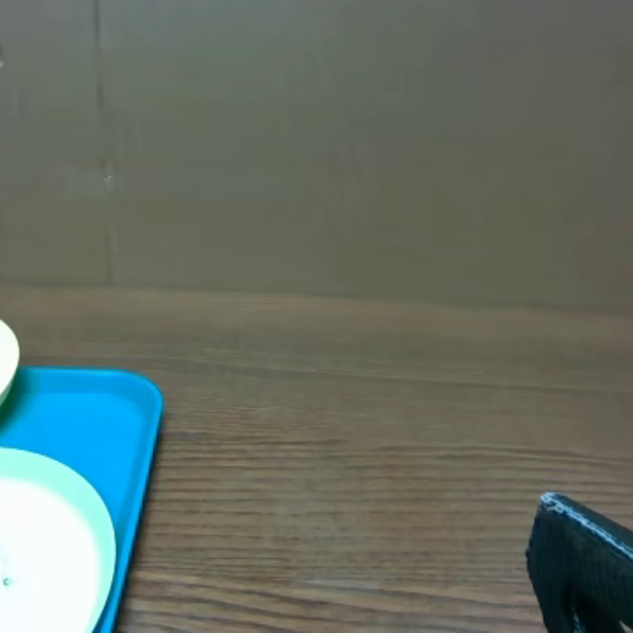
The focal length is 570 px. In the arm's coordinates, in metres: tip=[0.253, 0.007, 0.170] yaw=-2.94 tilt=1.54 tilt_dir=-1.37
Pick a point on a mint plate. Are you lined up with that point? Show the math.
Mint plate: pixel (48, 510)
Where the gripper would land if it went straight down: below the image
Gap right in the image ≈ -0.112 m
Gap up in the image ≈ 0.169 m
Image right, in the arm's axes = (cos(yaw), sin(yaw)) = (cos(-2.94), sin(-2.94)) = (-0.980, -0.200)
Image up, in the arm's axes = (-sin(yaw), cos(yaw)) = (0.200, -0.980)
Move = gap right × image right + gap up × image up = -0.112 × (-0.980, -0.200) + 0.169 × (0.200, -0.980) = (0.144, -0.143) m
Goal = tip + move = (0.253, 0.007) + (0.144, -0.143) = (0.397, -0.136) m
Length of the move = √(0.144² + (-0.143)²) = 0.203 m
Lined up (within 0.02 m)? 0.203 ≥ 0.02, so no
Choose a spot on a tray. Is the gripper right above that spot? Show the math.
Tray: pixel (92, 414)
Where the gripper would land if it went straight down: below the image
Gap right in the image ≈ -0.116 m
Gap up in the image ≈ 0.275 m
Image right, in the arm's axes = (cos(yaw), sin(yaw)) = (cos(-2.94), sin(-2.94)) = (-0.980, -0.200)
Image up, in the arm's axes = (-sin(yaw), cos(yaw)) = (0.200, -0.980)
Move = gap right × image right + gap up × image up = -0.116 × (-0.980, -0.200) + 0.275 × (0.200, -0.980) = (0.169, -0.246) m
Goal = tip + move = (0.253, 0.007) + (0.169, -0.246) = (0.422, -0.239) m
Length of the move = √(0.169² + (-0.246)²) = 0.298 m
Lined up (within 0.02 m)? 0.298 ≥ 0.02, so no
